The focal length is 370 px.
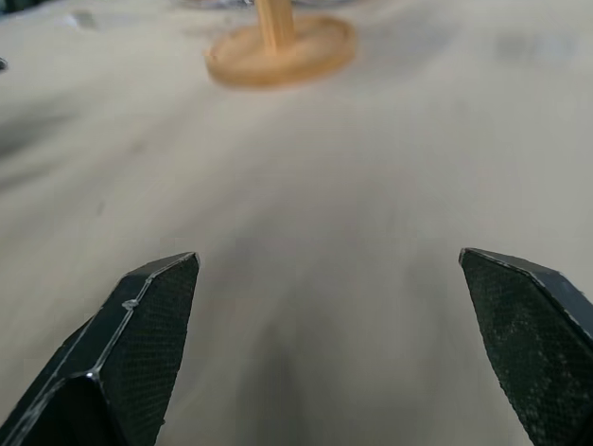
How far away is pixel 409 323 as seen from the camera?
11.3 centimetres

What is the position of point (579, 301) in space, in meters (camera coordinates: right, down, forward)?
(0.050, 0.014, 0.065)

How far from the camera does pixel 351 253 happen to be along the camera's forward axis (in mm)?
139

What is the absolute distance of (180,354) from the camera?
0.287ft

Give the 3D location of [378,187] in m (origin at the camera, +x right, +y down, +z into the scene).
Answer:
(0.036, -0.015, 0.162)

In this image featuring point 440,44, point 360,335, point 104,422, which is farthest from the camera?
point 440,44

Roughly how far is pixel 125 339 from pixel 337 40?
0.269 m

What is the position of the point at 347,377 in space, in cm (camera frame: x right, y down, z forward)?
(1.5, 4.4, 10.6)

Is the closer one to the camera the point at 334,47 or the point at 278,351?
the point at 278,351

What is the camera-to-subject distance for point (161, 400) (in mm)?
75

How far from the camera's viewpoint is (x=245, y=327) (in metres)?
0.121

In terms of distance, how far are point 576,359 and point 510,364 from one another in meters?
0.020

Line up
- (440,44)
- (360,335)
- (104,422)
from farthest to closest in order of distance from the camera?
1. (440,44)
2. (360,335)
3. (104,422)

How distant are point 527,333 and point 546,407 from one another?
0.043 ft

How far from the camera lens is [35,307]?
0.463 feet

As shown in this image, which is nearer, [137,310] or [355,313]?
[137,310]

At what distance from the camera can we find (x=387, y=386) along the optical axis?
0.331 ft

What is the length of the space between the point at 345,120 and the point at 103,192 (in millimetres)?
135

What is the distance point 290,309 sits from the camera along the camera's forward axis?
12.4 centimetres

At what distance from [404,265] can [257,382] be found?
6.2 centimetres

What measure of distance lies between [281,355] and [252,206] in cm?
7.2

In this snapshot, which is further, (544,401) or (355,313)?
(355,313)

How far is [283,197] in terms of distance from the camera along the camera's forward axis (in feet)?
0.552
